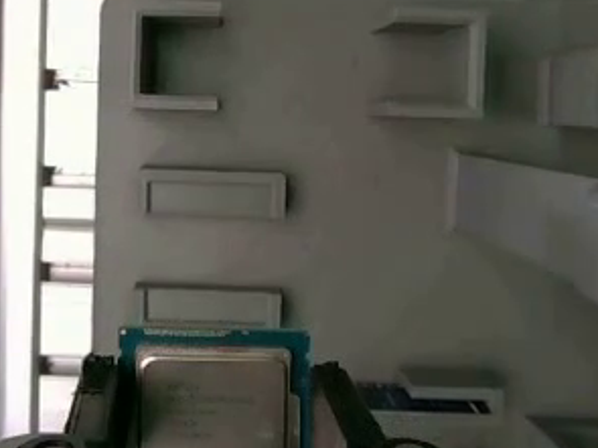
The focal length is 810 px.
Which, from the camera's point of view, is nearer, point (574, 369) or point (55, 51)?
point (55, 51)

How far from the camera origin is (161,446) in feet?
0.523

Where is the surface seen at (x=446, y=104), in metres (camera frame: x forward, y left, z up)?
(0.298, -0.053, 0.044)

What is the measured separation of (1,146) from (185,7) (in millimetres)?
103

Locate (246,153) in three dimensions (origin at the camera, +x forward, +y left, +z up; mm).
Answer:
(322, 21, 29)

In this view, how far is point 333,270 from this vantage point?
33.4 centimetres

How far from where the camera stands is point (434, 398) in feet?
1.073

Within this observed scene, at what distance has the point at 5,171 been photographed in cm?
32.0

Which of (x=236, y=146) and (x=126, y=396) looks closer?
(x=126, y=396)

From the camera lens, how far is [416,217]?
0.335 meters

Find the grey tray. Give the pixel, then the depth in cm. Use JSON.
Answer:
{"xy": [345, 165], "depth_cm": 32.7}

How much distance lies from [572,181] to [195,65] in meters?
0.153

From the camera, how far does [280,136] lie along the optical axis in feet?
1.058

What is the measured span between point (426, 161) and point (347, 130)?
3.4cm

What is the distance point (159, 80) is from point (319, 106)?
65 mm

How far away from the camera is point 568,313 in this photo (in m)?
0.349

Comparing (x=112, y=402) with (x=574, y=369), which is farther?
(x=574, y=369)

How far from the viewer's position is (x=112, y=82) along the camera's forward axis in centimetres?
31.2

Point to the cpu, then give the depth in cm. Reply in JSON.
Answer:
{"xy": [213, 426], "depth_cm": 16.0}
